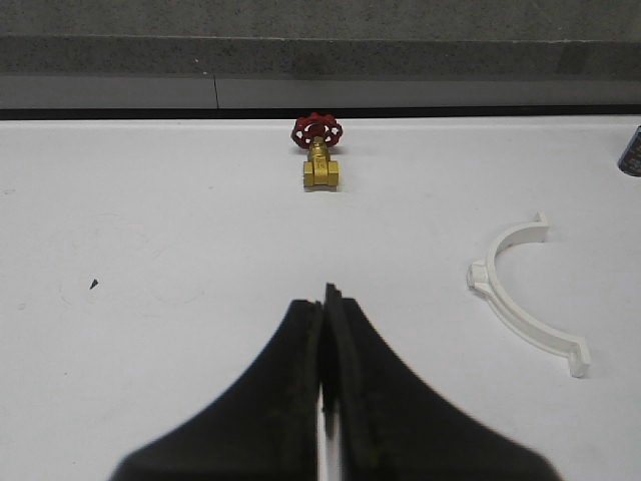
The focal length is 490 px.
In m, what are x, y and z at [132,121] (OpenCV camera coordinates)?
(-0.210, -0.107, 0.549)

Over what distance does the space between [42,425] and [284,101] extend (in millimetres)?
386

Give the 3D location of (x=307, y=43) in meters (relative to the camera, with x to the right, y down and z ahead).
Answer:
(-0.014, -0.176, 0.497)

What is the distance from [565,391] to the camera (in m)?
0.341

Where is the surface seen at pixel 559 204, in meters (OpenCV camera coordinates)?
(0.229, -0.013, 0.477)

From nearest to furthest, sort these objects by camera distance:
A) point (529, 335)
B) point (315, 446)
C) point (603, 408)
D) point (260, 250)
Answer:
point (315, 446)
point (603, 408)
point (529, 335)
point (260, 250)

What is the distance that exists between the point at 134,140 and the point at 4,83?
0.144 m

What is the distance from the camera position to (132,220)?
44.0 centimetres

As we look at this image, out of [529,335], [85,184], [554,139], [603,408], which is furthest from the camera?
[554,139]

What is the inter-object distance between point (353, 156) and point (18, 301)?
327mm

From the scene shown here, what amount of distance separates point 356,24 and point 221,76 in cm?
15.3

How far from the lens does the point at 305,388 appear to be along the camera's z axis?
7.9 centimetres

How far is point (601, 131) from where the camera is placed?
0.568 meters

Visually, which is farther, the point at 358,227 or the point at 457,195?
the point at 457,195

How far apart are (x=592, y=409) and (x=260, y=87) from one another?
42.4 cm

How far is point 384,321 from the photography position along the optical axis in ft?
1.238

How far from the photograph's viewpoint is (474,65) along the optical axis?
0.526 meters

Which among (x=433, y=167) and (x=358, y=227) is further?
(x=433, y=167)

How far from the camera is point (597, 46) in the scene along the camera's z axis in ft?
1.691

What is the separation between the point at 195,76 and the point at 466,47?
28.3cm

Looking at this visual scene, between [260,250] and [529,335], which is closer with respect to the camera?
[529,335]

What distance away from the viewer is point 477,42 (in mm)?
506

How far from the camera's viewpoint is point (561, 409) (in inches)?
13.07
